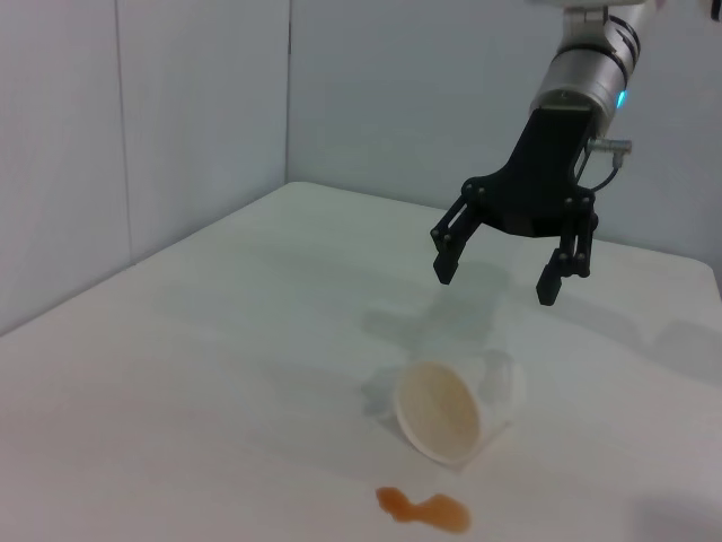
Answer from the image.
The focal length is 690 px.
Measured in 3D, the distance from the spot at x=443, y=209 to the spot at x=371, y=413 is 0.525 m.
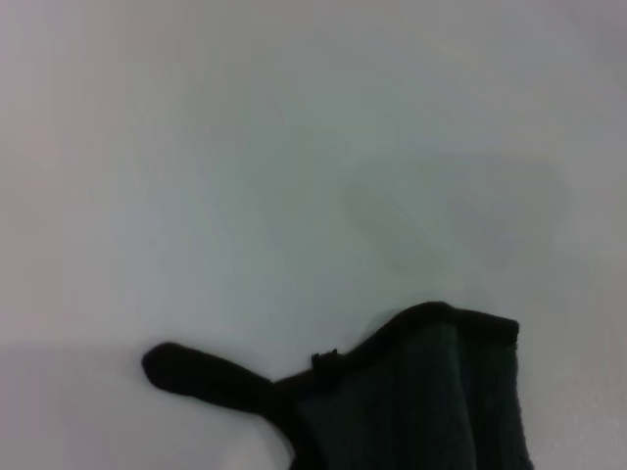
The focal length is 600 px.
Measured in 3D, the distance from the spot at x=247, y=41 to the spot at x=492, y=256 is 0.147 m.
